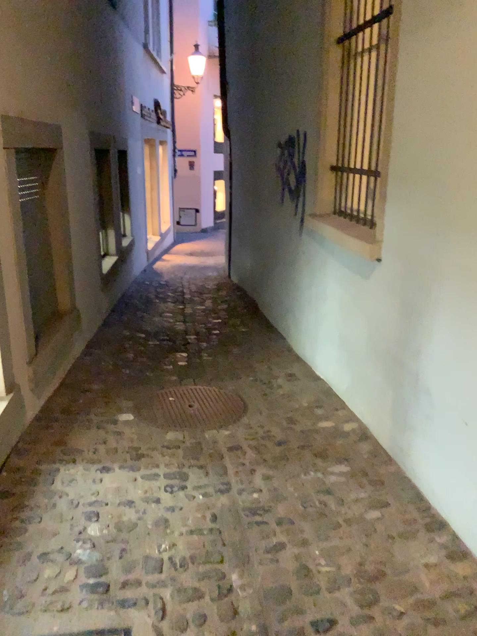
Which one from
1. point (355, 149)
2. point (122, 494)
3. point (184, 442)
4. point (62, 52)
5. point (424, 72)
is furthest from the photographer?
point (62, 52)

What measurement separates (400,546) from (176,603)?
0.85 m

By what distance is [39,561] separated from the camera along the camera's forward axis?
6.25ft

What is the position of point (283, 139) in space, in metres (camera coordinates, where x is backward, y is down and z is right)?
(-4.52, -1.47, 0.39)

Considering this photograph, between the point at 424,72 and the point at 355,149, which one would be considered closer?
the point at 424,72

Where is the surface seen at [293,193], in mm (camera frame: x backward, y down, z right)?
(-4453, -987, 469)

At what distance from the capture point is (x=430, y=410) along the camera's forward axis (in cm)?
222

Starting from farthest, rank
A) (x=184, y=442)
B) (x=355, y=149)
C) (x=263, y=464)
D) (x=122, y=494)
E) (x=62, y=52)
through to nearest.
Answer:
(x=62, y=52), (x=355, y=149), (x=184, y=442), (x=263, y=464), (x=122, y=494)

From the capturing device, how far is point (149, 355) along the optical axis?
14.0 feet

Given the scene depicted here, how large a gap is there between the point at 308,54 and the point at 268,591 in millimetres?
3597

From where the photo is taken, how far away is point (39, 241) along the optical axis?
3.28 m

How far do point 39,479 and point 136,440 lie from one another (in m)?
0.57

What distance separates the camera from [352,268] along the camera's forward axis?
3174 millimetres

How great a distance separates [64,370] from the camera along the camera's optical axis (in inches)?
142

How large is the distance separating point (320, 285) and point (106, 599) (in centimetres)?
254

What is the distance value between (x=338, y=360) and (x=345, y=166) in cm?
131

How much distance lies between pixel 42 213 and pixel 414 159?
228cm

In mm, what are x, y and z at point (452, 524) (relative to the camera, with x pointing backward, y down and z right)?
(-2051, 827, 833)

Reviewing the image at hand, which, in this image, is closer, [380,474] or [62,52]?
[380,474]

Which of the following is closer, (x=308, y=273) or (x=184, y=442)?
(x=184, y=442)

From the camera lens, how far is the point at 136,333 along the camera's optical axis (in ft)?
15.9

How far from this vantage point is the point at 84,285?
166 inches

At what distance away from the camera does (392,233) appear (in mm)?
2547
